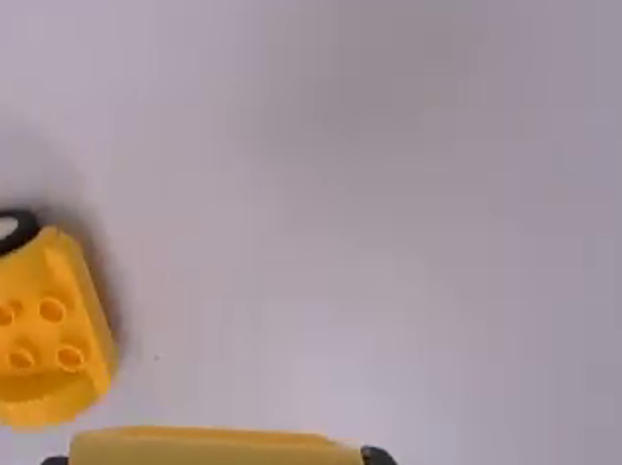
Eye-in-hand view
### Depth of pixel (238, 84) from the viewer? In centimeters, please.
19.1 cm

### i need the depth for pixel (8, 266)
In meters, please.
0.195 m

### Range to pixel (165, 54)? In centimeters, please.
18.9 cm

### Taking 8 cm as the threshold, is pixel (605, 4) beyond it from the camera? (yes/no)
Yes

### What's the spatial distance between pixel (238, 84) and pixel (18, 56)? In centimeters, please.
5.8 cm

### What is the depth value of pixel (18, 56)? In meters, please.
0.192 m

